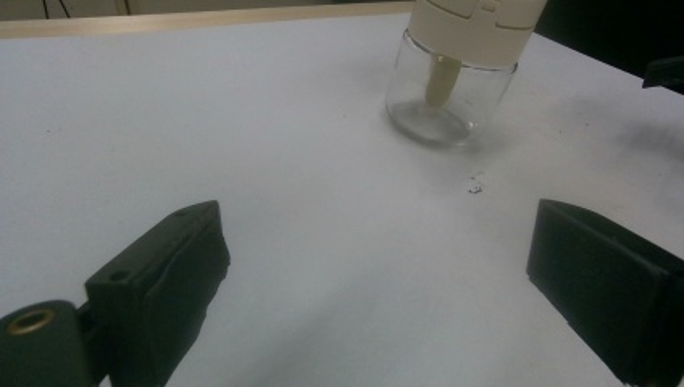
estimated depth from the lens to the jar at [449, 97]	0.241 metres.
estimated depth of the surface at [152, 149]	0.216 metres.
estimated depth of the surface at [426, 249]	0.198 metres.
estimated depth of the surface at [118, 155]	0.208 metres.
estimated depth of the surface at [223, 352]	0.140 metres.
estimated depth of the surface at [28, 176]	0.185 metres.
